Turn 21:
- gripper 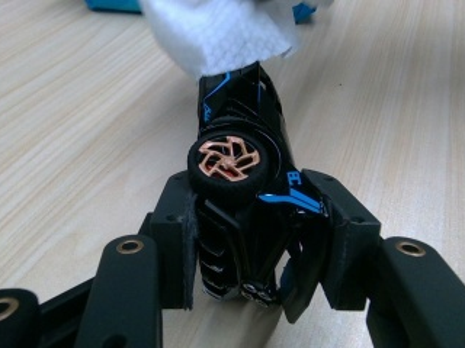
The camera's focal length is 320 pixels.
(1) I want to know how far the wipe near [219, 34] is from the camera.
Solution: 11.3 cm
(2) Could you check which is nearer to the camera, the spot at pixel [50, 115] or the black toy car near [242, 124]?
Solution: the black toy car near [242, 124]
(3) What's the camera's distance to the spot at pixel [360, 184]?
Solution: 16.6 cm
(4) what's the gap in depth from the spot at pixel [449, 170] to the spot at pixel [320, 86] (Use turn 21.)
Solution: 4.4 cm
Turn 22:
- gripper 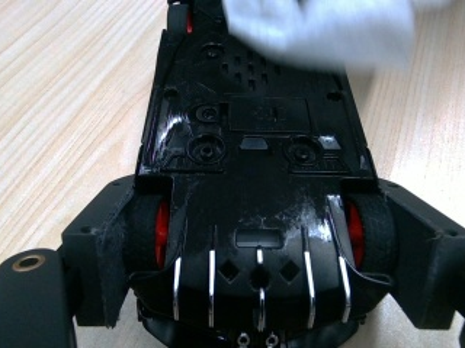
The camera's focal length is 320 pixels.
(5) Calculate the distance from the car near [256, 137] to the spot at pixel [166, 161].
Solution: 2.4 cm
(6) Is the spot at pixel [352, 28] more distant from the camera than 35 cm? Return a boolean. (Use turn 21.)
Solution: false
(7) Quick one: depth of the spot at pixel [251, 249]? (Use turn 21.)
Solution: 7.9 cm
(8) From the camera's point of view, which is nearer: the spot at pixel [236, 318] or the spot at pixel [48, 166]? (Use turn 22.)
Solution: the spot at pixel [236, 318]
